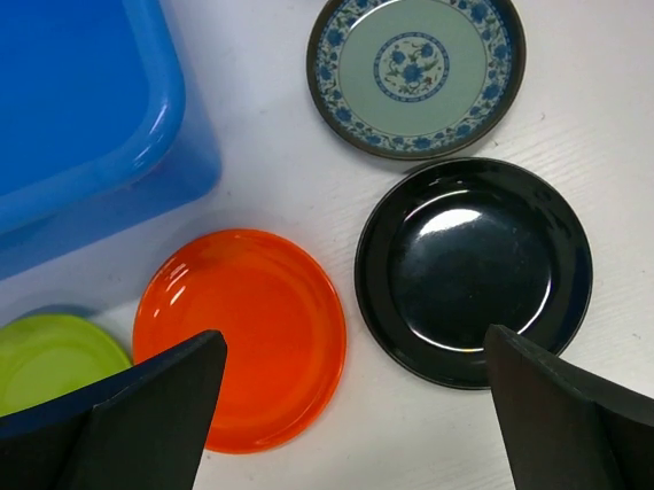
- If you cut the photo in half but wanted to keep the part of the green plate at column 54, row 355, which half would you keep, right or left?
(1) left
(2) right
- 1
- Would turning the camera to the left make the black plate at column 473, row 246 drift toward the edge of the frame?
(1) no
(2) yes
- 2
